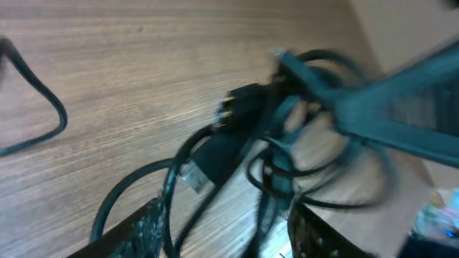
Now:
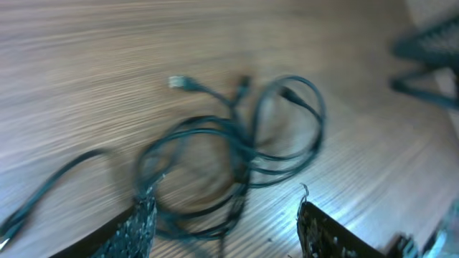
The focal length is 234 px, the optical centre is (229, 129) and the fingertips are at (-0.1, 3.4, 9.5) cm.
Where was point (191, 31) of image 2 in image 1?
[142, 56]
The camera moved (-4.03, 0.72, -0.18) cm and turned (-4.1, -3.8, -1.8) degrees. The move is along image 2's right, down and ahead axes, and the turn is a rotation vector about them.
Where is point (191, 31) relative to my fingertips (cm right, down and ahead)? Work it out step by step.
Same point in image 1: (142, 56)
Lens distortion: small
With the camera's turn undone = (142, 56) rotated by (4.1, 3.8, 1.8) degrees = (160, 37)
Disparity in x = 160 − 191 = -31 px
Pixels from centre = 160 − 229 = -69 px
Depth = (focal length × move right − pixels from centre × move ahead) / disparity = (234 × (-4.03) − (-69) × (-0.18)) / (-31) = (-943.02 − 12.42) / (-31) = -955.44 / (-31) = 30.8 cm
Right of the camera ≈ -5.2 cm
Down from the camera ≈ -13.0 cm
Offset = (right, down, depth) − fingertips = (-5.2, -13.0, 30.8) − (-0.1, 3.4, 9.5) = (-5.1, -16.4, 21.3) cm
Between the fingers? no
